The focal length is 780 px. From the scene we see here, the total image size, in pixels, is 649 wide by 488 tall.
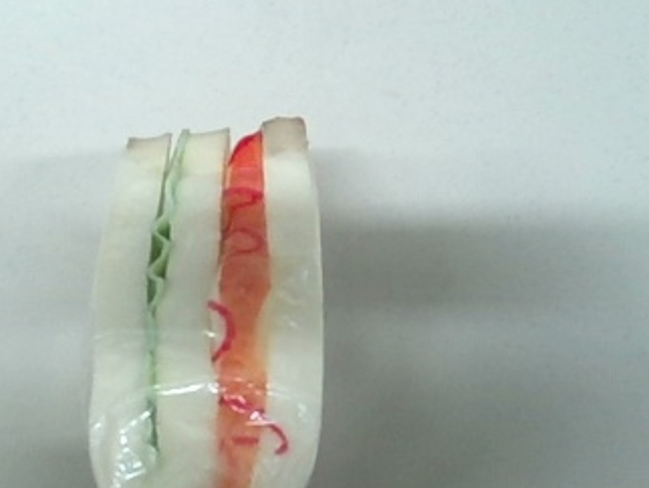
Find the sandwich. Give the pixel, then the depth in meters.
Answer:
(206,420), 0.155 meters

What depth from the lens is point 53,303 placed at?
252 mm

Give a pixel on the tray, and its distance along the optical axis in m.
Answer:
(573, 140), 0.260 m

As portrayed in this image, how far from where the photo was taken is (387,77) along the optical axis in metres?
0.250

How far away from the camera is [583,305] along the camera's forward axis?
0.893 ft

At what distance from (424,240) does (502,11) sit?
2.88 inches

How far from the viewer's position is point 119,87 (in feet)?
0.793

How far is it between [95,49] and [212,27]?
36 millimetres

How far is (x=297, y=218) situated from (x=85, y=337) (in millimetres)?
108

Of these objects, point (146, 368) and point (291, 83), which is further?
point (291, 83)

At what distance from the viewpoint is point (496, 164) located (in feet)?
0.851

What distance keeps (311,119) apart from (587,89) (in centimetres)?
8.7

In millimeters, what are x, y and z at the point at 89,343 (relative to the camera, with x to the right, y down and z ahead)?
(-79, 34, 257)

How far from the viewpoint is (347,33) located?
0.807ft

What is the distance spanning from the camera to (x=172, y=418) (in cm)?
15.5

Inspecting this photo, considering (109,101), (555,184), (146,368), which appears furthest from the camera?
(555,184)

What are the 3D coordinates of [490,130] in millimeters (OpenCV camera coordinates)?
(52, -35, 257)

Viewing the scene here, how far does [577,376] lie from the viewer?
0.278 metres

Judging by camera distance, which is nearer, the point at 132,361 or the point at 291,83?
the point at 132,361
